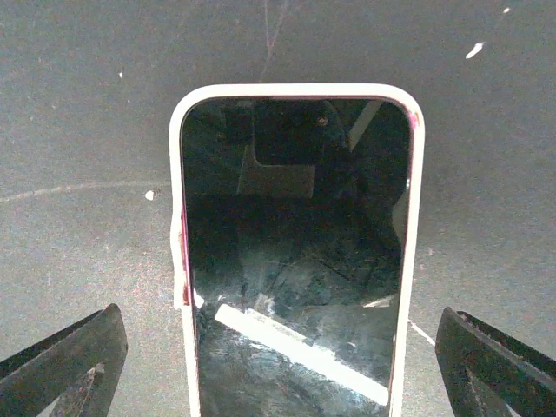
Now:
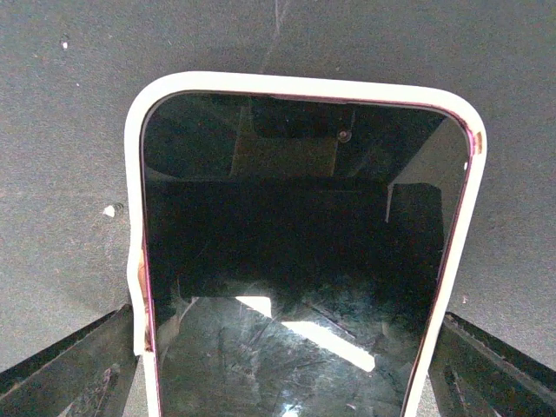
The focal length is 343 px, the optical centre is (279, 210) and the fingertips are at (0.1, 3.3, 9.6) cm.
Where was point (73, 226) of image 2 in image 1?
[121, 209]
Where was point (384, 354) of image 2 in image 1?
[372, 293]
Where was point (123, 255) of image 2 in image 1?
[160, 231]
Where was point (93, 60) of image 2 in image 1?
[140, 83]
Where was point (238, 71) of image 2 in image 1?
[243, 84]
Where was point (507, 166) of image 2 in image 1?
[446, 141]
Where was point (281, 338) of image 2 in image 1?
[290, 284]
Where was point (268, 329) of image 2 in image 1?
[279, 278]
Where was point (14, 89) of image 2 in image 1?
[83, 107]
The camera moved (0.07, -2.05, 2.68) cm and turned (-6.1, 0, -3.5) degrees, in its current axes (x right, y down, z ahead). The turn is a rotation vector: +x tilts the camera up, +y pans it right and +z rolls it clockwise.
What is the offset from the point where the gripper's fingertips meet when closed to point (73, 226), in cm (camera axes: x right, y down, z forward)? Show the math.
In image 1: (121, 209)
Lens distortion: small
Corrected for the turn = (121, 209) rotated by (6.1, 0, 3.5) degrees = (121, 163)
Parallax in y = 163 - 226 = -63 px
Pixels from centre = 163 - 210 = -47 px
Depth = (focal length · move down - pixels from centre · move ahead) / parallax = (343 · (-2.05) - (-47) · 2.68) / (-63) = (-703.15 - (-125.96)) / (-63) = -577.19 / (-63) = 9.2 cm
Right of the camera = (x - centre x) · depth / focal length = (73 - 279) · 9.2 / 343 = -5.5 cm
Down from the camera = (y - centre y) · depth / focal length = (226 - 210) · 9.2 / 343 = 0.4 cm
From the fingertips = (right, down, depth) - fingertips = (-5.5, 0.4, 9.2) - (0.1, 3.3, 9.6) = (-5.6, -2.9, -0.4) cm
Between the fingers? no
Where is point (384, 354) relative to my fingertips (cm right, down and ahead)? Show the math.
In image 1: (372, 293)
Lens distortion: small
Corrected for the turn = (372, 293) rotated by (6.1, 0, 3.5) degrees = (366, 261)
Parallax in y = 261 - 354 = -93 px
Pixels from centre = 261 - 210 = 51 px
Depth = (focal length · move down - pixels from centre · move ahead) / parallax = (343 · (-2.05) - 51 · 2.68) / (-93) = (-703.15 - 136.68) / (-93) = -839.83 / (-93) = 9.0 cm
Right of the camera = (x - centre x) · depth / focal length = (384 - 279) · 9.0 / 343 = 2.8 cm
Down from the camera = (y - centre y) · depth / focal length = (354 - 210) · 9.0 / 343 = 3.8 cm
From the fingertips = (right, down, depth) - fingertips = (2.8, 3.8, 9.0) - (0.1, 3.3, 9.6) = (2.7, 0.5, -0.6) cm
Between the fingers? maybe
